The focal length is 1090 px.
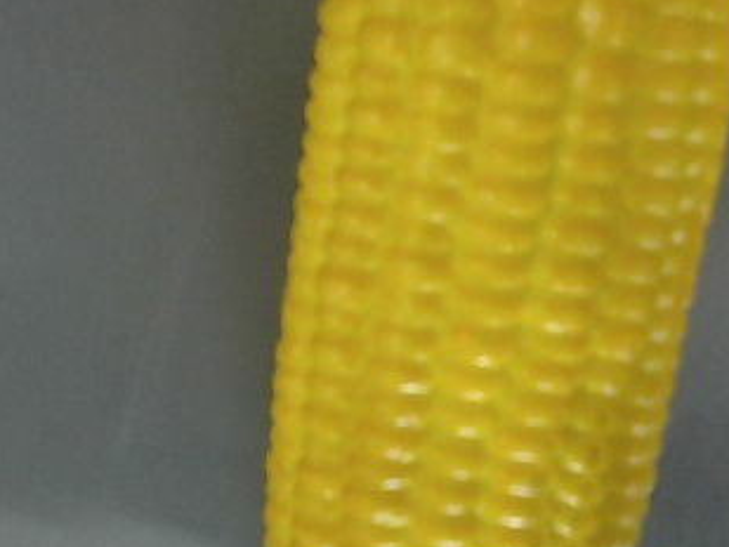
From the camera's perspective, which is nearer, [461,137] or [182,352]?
[461,137]

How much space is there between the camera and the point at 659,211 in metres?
0.118

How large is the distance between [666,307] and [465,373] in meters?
0.024

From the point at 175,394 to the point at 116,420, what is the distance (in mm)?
10

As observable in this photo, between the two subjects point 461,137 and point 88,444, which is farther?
point 88,444

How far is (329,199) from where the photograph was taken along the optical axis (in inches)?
4.87

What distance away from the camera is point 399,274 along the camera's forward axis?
120 millimetres

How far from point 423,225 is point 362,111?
0.014m

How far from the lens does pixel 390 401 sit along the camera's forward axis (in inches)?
4.83

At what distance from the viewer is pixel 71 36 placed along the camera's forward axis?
16.2 cm

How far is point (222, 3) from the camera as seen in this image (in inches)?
6.34

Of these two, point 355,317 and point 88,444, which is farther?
point 88,444

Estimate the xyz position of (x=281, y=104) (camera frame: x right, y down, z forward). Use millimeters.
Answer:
(-12, -26, 164)

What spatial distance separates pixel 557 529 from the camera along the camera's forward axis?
125mm

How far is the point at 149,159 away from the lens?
0.165 metres

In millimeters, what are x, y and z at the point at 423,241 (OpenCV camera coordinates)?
(6, -3, 118)
